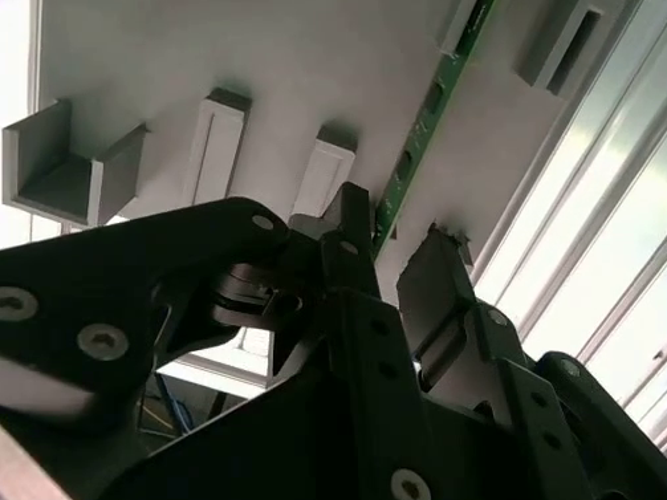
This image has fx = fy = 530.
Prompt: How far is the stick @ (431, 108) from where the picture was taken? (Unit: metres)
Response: 0.203

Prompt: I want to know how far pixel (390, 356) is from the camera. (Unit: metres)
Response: 0.086

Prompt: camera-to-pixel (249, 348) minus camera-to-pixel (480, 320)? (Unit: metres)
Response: 0.179

